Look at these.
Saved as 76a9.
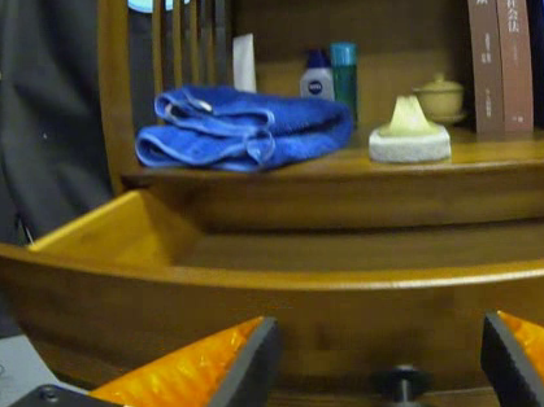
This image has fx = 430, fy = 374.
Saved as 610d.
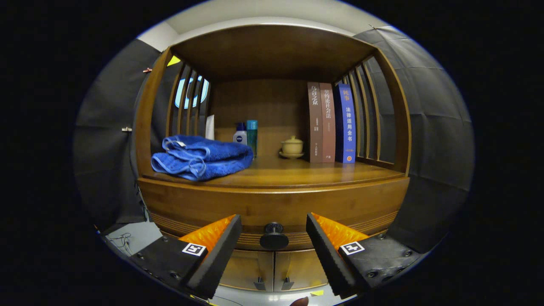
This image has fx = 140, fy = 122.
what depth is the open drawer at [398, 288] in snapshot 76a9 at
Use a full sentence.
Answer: The camera is 0.169 meters from the open drawer at [398, 288] in snapshot 76a9.
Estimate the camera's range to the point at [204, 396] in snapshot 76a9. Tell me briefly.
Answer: Maybe 0.103 meters.
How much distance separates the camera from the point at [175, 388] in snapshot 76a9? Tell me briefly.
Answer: The point at [175, 388] in snapshot 76a9 sits about 0.105 meters away.
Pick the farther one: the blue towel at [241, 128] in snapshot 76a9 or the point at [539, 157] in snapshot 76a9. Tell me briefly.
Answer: Farther: the blue towel at [241, 128] in snapshot 76a9
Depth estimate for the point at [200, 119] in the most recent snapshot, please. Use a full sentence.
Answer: The point at [200, 119] in the most recent snapshot sits about 0.432 meters away.
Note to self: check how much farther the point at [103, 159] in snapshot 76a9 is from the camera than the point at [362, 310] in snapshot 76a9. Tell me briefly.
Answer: I'd say 1.011 meters.
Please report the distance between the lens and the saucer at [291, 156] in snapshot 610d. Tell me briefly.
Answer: It's roughly 0.436 meters from the lens.
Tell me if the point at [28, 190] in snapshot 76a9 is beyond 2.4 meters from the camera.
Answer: no
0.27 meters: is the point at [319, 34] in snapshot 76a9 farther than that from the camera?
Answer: yes
